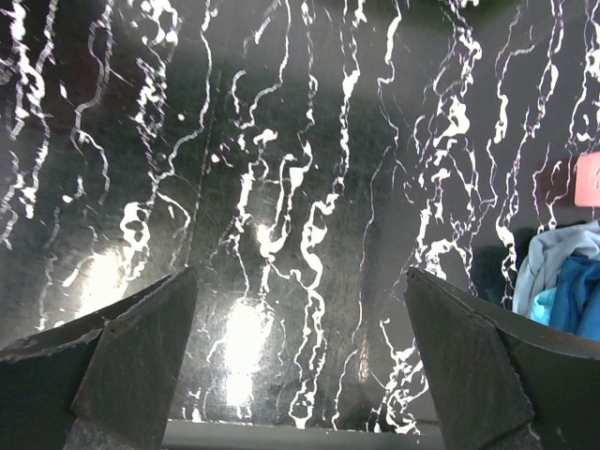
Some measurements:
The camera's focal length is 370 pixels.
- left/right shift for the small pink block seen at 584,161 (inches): right: 13
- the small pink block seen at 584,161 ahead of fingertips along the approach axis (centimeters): 24
